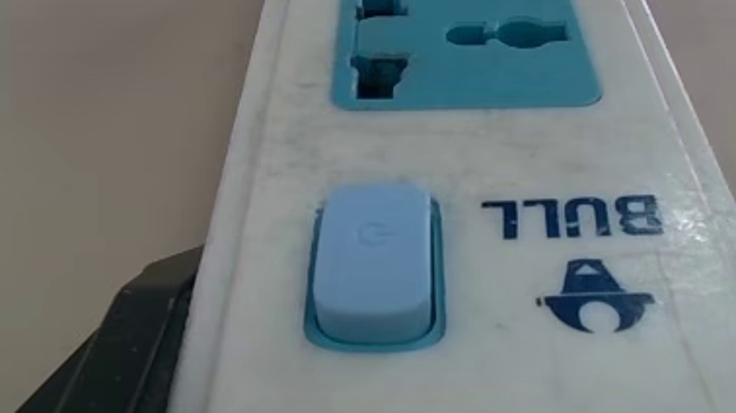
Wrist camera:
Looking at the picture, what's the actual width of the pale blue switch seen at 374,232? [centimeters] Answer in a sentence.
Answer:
In reality, the pale blue switch seen at 374,232 is 1.1 centimeters wide.
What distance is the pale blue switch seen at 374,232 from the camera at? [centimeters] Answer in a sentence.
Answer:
The z-distance from the camera to the pale blue switch seen at 374,232 is 7.4 centimeters.
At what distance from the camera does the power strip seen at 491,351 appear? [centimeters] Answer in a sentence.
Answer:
The power strip seen at 491,351 appears at a camera distance of 6.8 centimeters.
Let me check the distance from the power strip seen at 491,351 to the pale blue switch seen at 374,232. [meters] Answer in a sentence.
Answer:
The actual distance between the power strip seen at 491,351 and the pale blue switch seen at 374,232 is close to 0.016 meters.
